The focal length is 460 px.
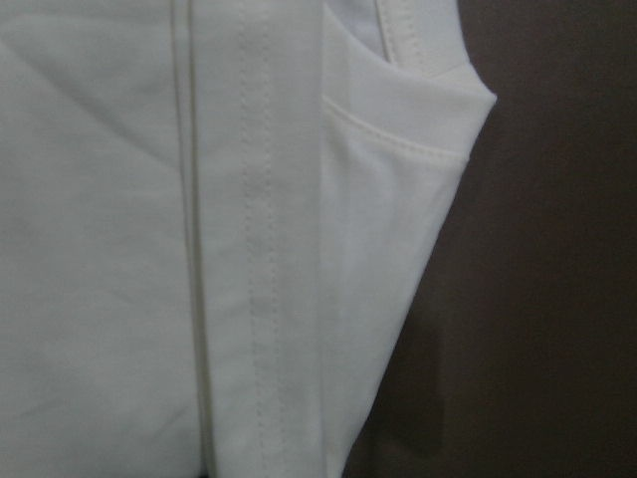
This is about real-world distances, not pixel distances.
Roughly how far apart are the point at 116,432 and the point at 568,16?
0.201 meters

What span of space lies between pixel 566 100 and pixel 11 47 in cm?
17.4

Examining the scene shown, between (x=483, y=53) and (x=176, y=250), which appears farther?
(x=483, y=53)

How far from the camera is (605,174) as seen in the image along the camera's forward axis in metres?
0.172

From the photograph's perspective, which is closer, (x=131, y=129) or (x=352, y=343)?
(x=131, y=129)

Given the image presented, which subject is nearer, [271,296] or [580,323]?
[271,296]

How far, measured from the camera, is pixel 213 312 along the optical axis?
13.6 centimetres

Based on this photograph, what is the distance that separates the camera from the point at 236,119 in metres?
0.133

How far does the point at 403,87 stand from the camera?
5.68 inches

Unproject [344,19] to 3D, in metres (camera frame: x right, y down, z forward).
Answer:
(0.008, -0.065, 0.138)

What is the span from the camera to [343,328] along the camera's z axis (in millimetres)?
148

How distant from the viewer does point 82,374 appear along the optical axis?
12.9 centimetres

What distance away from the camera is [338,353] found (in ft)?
0.485

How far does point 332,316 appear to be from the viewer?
14.6 centimetres

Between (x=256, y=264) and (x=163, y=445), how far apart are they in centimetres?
6.0

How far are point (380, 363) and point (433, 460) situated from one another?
0.144 ft

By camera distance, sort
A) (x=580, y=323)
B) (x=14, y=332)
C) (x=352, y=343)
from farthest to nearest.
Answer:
(x=580, y=323)
(x=352, y=343)
(x=14, y=332)

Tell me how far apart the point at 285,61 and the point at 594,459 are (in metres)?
0.190

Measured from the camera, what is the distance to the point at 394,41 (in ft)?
0.467

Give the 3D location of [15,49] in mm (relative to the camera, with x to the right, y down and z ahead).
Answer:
(-78, -48, 117)

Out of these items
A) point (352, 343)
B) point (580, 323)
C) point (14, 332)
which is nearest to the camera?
point (14, 332)

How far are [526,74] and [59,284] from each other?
16.2 cm

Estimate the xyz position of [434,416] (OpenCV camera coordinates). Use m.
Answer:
(0.040, 0.063, 0.162)
